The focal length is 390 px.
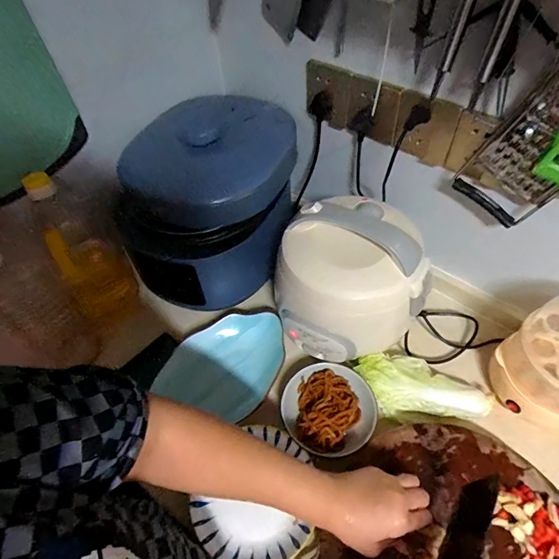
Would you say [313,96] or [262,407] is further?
[313,96]

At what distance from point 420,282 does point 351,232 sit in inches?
4.60

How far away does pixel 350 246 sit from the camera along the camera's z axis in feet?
1.786

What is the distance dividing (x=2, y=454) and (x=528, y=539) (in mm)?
552

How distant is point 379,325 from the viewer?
57.7 centimetres

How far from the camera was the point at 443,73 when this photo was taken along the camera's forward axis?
46.4 centimetres

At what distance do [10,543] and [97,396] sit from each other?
0.368ft

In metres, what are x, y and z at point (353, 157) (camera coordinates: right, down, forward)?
(0.131, -0.214, 0.682)

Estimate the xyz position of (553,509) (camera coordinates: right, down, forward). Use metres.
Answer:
(0.336, 0.283, 0.477)

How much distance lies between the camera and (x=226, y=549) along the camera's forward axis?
49.8cm

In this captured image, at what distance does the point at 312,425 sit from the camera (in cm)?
55.3

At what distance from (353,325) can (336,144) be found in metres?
0.336

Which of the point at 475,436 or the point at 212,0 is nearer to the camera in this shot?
the point at 475,436

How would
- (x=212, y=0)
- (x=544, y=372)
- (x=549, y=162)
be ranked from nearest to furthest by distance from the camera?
(x=549, y=162)
(x=544, y=372)
(x=212, y=0)

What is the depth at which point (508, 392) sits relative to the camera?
0.581 metres

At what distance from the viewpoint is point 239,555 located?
0.492 meters

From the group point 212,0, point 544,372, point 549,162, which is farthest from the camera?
point 212,0

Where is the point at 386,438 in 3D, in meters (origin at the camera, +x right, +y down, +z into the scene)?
(0.151, 0.223, 0.544)

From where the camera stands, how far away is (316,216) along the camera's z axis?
561 mm

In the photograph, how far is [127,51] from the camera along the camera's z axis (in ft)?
1.937

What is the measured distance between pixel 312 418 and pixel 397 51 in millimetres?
513

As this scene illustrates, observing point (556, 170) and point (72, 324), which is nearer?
point (556, 170)

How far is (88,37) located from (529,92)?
53.5 cm
